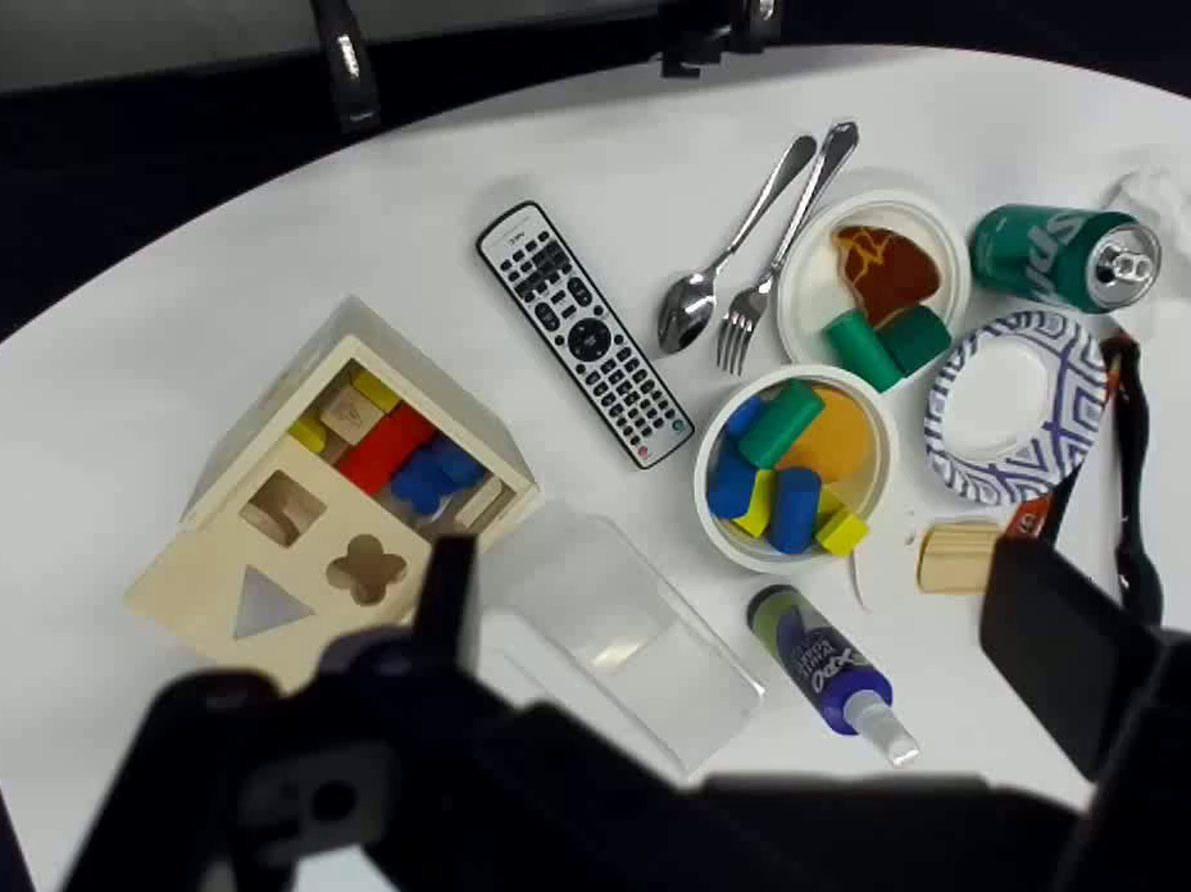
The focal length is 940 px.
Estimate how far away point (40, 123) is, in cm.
121.8
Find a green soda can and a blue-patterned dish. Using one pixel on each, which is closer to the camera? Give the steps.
Green soda can: pixel (1072, 258), depth: about 59.5 cm
Blue-patterned dish: pixel (1009, 472), depth: about 74.3 cm
Depths: 59.5 < 74.3
Closer: green soda can
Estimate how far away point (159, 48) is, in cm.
57.2
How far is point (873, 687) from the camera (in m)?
0.633
